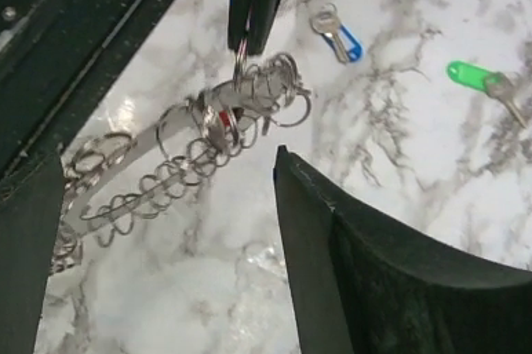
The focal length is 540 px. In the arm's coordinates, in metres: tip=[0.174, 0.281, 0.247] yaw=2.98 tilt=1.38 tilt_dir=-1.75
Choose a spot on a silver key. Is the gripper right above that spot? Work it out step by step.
Silver key: pixel (325, 24)
Where the gripper would land: (137, 300)
Error right in the picture: about 0.156 m
Error up in the picture: about 0.231 m
Picture right, in the arm's axes = (cos(yaw), sin(yaw)) = (cos(2.98), sin(2.98)) = (-0.987, 0.161)
Picture up, in the arm's axes = (-sin(yaw), cos(yaw)) = (-0.161, -0.987)
Move = error right * picture right + error up * picture up = 0.156 * (-0.987, 0.161) + 0.231 * (-0.161, -0.987) = (-0.191, -0.203) m
Target = tip + move = (0.174, 0.281) + (-0.191, -0.203) = (-0.017, 0.078) m
Length of the move = sqrt((-0.191)^2 + (-0.203)^2) = 0.279 m
Lined up (within 0.02 m)? 0.279 >= 0.02, so no
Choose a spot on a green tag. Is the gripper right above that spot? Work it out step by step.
Green tag: pixel (463, 73)
Where the gripper would land: (137, 300)
Error right in the picture: about 0.274 m
Error up in the picture: about 0.186 m
Picture right, in the arm's axes = (cos(yaw), sin(yaw)) = (cos(2.98), sin(2.98)) = (-0.987, 0.161)
Picture up, in the arm's axes = (-sin(yaw), cos(yaw)) = (-0.161, -0.987)
Move = error right * picture right + error up * picture up = 0.274 * (-0.987, 0.161) + 0.186 * (-0.161, -0.987) = (-0.300, -0.139) m
Target = tip + move = (0.174, 0.281) + (-0.300, -0.139) = (-0.126, 0.142) m
Length of the move = sqrt((-0.300)^2 + (-0.139)^2) = 0.331 m
Lined up (within 0.02 m)? 0.331 >= 0.02, so no
